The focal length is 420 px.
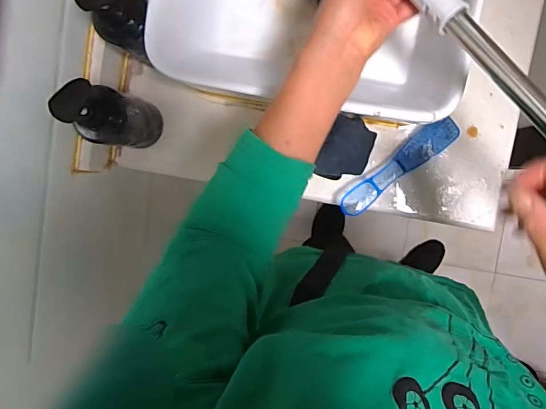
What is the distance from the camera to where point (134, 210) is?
80.2 cm

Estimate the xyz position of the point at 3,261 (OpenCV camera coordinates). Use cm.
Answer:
(-30.4, 6.5, 50.6)

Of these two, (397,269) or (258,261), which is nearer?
(258,261)

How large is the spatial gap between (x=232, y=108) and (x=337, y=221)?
77.5cm

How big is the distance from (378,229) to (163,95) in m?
0.887

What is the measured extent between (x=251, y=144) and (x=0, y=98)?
272mm

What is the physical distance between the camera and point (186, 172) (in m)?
0.649

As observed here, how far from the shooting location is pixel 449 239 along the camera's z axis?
4.179ft

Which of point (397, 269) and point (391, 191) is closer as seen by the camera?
point (397, 269)

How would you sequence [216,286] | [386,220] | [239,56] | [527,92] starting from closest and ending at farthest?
1. [216,286]
2. [527,92]
3. [239,56]
4. [386,220]

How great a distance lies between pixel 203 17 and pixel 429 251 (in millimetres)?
1024

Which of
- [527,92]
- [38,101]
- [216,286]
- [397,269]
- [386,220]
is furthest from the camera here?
[386,220]

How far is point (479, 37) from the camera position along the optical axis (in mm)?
358

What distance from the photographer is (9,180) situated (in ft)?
1.611

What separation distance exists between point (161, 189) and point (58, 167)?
27.6cm

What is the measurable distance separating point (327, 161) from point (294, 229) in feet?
2.616

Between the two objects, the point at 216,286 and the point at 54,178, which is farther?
the point at 54,178

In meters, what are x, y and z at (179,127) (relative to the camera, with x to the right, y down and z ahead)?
(-0.135, -0.113, 0.632)

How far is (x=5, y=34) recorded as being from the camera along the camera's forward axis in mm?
445

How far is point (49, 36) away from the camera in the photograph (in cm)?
50.9

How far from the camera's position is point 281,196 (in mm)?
394

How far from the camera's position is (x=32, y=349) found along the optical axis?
570 mm

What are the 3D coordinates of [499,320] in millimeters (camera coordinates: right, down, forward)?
(663, 341, 1180)
